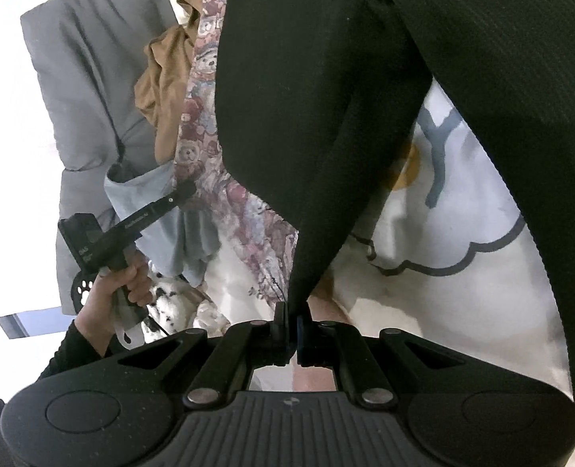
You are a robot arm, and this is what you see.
**If I drew a straight line from the surface at [148, 387] to the spot at pixel [85, 89], how long would it be in mm? Format: JSON**
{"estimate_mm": 772}

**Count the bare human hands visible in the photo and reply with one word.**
One

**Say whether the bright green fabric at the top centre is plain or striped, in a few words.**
It's plain, but black, not green.

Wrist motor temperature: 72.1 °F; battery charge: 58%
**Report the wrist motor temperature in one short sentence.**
The wrist motor temperature is 72.1 °F.

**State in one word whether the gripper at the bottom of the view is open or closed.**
Closed

